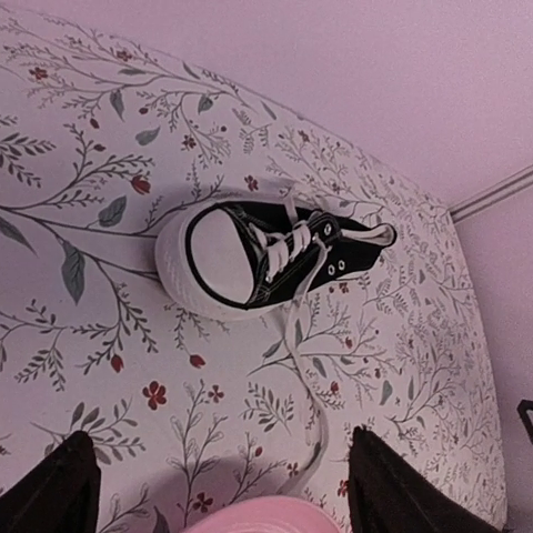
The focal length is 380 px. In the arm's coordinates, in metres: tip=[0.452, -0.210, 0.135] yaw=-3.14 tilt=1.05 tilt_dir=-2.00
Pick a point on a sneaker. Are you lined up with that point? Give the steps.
Sneaker: pixel (237, 258)
Spot straight below the gripper: (88, 438)
Error right in the picture ~ 0.074 m
Error up in the picture ~ 0.118 m
Picture right, in the arm's axes = (cos(yaw), sin(yaw)) = (cos(-3.14), sin(-3.14)) = (-1.000, -0.002)
Picture up, in the arm's axes = (-sin(yaw), cos(yaw)) = (0.002, -1.000)
Move = error right * picture right + error up * picture up = 0.074 * (-1.000, -0.002) + 0.118 * (0.002, -1.000) = (-0.074, -0.118) m
Goal = tip + move = (0.452, -0.210) + (-0.074, -0.118) = (0.378, -0.328) m
Length of the move = sqrt((-0.074)**2 + (-0.118)**2) = 0.139 m
Lined up (within 0.02 m)? 0.139 >= 0.02, so no
